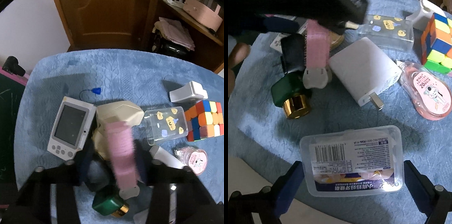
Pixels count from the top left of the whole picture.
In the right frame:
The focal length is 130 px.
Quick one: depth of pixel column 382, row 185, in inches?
3.3in
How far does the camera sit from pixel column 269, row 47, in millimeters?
191mm
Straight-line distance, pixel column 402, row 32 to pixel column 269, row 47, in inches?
8.6in
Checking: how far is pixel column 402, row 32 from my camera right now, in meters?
0.107m
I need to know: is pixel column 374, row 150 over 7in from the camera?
no
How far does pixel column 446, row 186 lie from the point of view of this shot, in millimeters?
88mm
